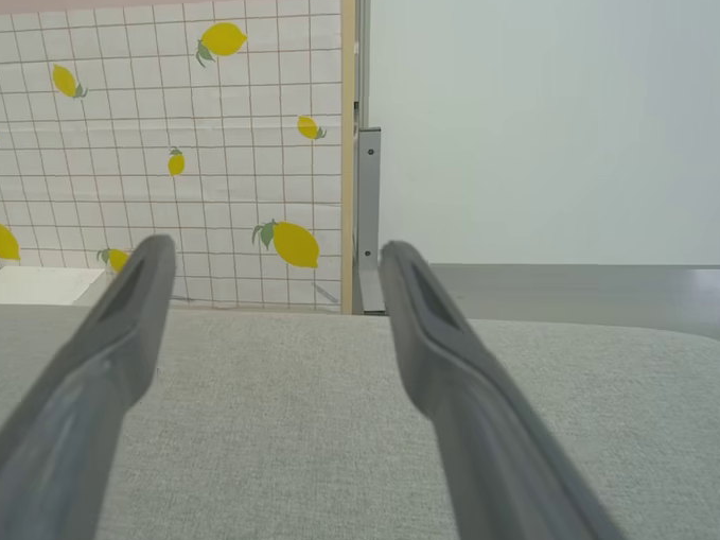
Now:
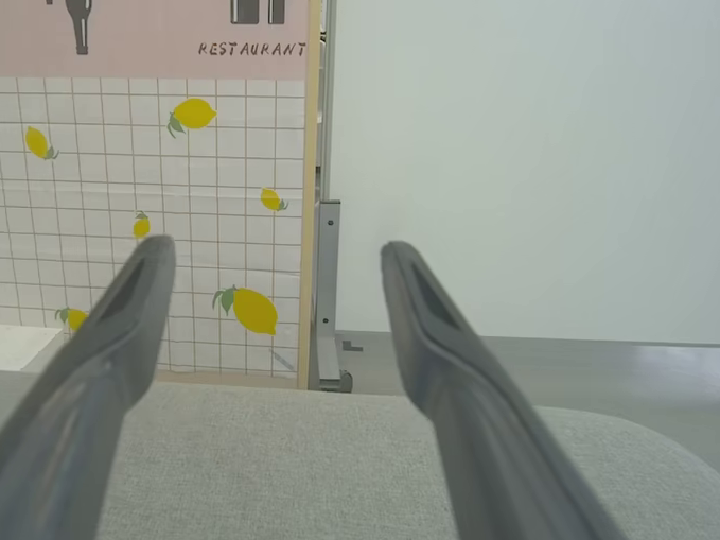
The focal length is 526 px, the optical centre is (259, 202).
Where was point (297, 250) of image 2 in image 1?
[338, 180]
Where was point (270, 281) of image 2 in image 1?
[311, 213]
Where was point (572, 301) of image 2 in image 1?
[631, 224]
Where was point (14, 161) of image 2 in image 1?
[43, 102]
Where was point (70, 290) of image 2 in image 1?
[109, 230]
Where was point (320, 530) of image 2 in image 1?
[383, 452]
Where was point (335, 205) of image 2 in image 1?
[375, 133]
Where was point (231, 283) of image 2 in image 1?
[270, 217]
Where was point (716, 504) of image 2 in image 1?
out of view
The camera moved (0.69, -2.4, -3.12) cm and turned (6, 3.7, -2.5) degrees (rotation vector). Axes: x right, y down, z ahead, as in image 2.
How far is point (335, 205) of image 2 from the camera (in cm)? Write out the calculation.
In image 1: (375, 133)
Lens distortion: small
With the camera's turn undone = (375, 133) rotated by (-6, -3.7, 2.5) degrees = (341, 193)
Shift in y = 193 - 205 = -12 px
Pixels from centre = 193 - 202 = -9 px
Depth = (focal length · move down - pixels from centre · move ahead) / shift = (526 · (-2.4) - (-9) · (-3.12)) / (-12) = (-1262.4 - 28.08) / (-12) = -1290.48 / (-12) = 107.5 cm
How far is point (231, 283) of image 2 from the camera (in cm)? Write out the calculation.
In image 1: (270, 217)
Lens distortion: small
With the camera's turn undone = (270, 217) rotated by (-6, -3.7, 2.5) degrees = (234, 272)
Shift in y = 272 - 283 = -11 px
Pixels from centre = 272 - 202 = 70 px
Depth = (focal length · move down - pixels from centre · move ahead) / shift = (526 · (-2.4) - 70 · (-3.12)) / (-11) = (-1262.4 - (-218.4)) / (-11) = -1044 / (-11) = 94.9 cm
